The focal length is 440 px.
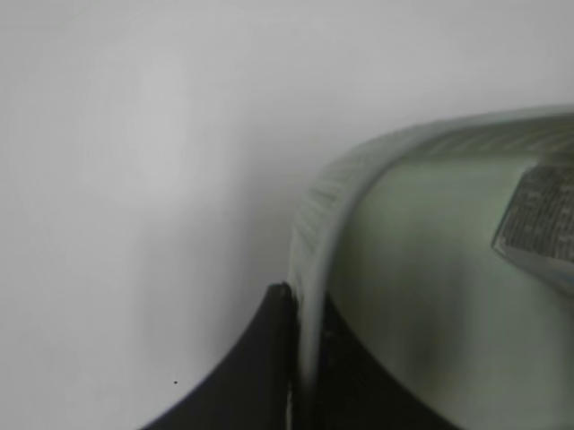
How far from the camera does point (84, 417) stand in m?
0.24

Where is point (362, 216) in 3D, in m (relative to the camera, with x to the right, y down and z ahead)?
(0.034, 0.007, 0.197)

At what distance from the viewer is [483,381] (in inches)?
8.17

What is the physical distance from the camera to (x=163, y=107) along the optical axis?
8.79 inches

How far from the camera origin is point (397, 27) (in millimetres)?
233

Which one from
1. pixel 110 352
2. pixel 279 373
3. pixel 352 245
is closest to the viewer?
pixel 279 373

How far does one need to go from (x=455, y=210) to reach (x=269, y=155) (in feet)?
0.32

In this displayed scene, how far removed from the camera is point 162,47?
0.22m

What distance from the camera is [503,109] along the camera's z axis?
0.25m

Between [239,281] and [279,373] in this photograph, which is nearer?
[279,373]

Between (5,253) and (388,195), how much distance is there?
0.618 feet

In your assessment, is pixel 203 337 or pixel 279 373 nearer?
pixel 279 373

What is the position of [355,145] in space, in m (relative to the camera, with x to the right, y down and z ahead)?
(0.037, -0.030, 0.240)

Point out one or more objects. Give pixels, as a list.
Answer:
- rim wall (309, 234)

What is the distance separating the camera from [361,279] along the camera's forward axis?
0.20m

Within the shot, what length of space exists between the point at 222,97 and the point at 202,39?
0.03 metres

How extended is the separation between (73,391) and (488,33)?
0.29m

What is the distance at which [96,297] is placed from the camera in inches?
9.08
